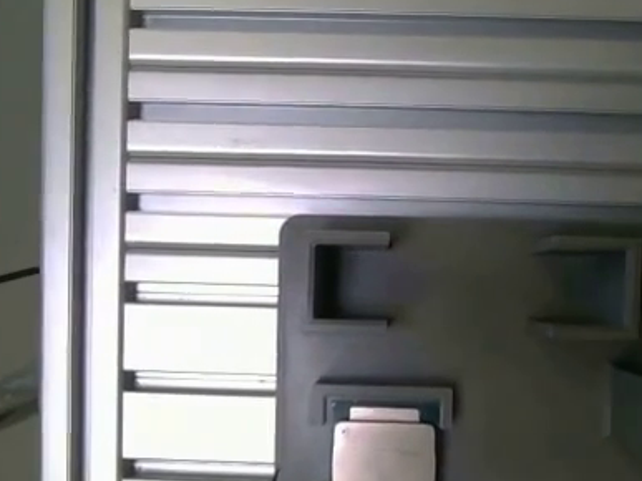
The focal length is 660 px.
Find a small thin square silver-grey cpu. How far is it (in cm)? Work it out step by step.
Pixel: (382, 458)
Opposite edges: (332, 467), (435, 467)
Apparent size = 435 − 332 = 103 px
Real size ≈ 4.2 cm
Distance = focal length × real size ÷ apparent size = 660 × 4.2 ÷ 103 = 26.9 cm
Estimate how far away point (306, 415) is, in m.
0.282
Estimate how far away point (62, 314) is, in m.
0.289
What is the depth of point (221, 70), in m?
0.285
